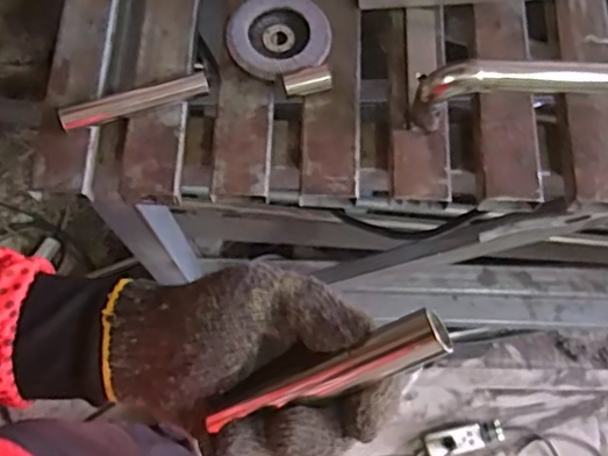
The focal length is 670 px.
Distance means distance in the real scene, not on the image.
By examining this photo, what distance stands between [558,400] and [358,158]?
0.93 meters

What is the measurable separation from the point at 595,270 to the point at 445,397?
359 millimetres

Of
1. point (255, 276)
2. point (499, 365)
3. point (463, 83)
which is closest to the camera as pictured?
point (255, 276)

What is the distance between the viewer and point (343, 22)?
606 millimetres

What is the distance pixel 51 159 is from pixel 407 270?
73.4cm

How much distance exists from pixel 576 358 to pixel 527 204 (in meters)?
0.86

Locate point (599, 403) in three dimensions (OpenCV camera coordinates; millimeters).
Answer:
(558, 331, 1280)

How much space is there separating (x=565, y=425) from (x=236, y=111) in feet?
3.29

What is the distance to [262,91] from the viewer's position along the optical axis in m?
0.58

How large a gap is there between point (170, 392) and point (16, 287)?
90 mm

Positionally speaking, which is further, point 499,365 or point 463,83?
point 499,365

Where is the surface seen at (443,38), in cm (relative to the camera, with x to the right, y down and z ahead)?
(12.6, -17.0, 60.3)

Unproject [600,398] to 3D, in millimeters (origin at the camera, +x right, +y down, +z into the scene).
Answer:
(561, 322, 1282)

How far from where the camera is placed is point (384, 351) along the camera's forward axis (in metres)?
0.29

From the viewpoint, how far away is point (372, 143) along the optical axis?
585mm

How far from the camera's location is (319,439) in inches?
11.74

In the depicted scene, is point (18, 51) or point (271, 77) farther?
point (18, 51)

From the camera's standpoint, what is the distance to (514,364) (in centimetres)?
129.9

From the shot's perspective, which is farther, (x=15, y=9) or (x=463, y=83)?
(x=15, y=9)

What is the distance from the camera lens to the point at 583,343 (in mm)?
1305

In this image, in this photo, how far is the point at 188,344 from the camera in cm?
30.6

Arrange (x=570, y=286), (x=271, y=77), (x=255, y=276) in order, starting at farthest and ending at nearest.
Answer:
(x=570, y=286) > (x=271, y=77) > (x=255, y=276)

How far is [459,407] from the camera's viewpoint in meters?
1.27
